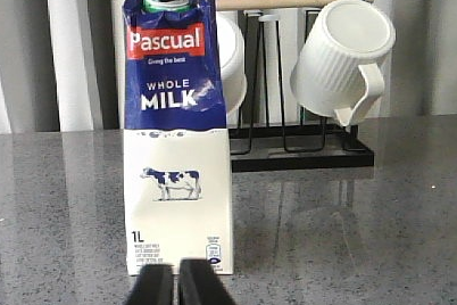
| depth to the cup at <337, 80> | 21.5 inches |
| breadth of the cup at <337, 80> | 3.2 inches |
| the cup at <337, 80> longest dimension | 4.7 inches |
